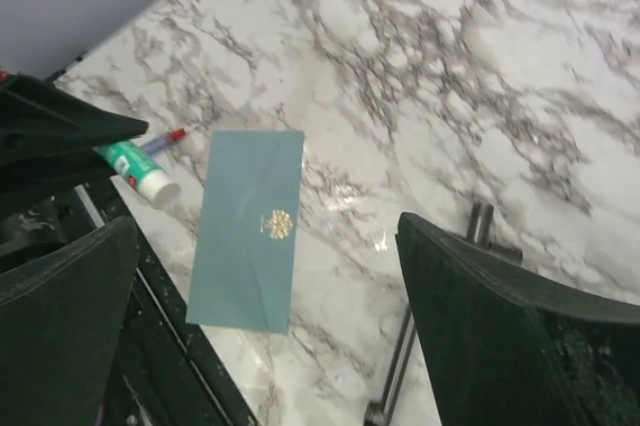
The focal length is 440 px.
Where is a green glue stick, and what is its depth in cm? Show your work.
Position in the image: (142, 173)
Edges: (127, 181), (151, 157)
Size in pixels = √((151 - 127)² + (181 - 157)²) = 34 px
Real size ≈ 1.8 cm
Depth = focal length × real size / size in pixels = 440 × 1.8 / 34 = 23.3 cm
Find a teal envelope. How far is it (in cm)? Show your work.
Position in the image: (241, 276)
Edges: (236, 326), (254, 131)
Size in pixels = √((254 - 236)² + (326 - 131)²) = 196 px
Real size ≈ 21.9 cm
Depth = focal length × real size / size in pixels = 440 × 21.9 / 196 = 49.2 cm
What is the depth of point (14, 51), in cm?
59.1
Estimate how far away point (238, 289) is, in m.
0.46
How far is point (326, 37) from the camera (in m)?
0.55
